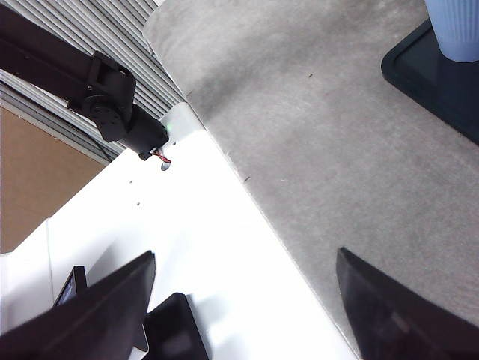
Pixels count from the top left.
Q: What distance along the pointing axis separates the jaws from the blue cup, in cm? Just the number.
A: 20.7
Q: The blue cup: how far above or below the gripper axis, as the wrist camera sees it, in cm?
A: 9.5 up
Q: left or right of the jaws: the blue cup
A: right
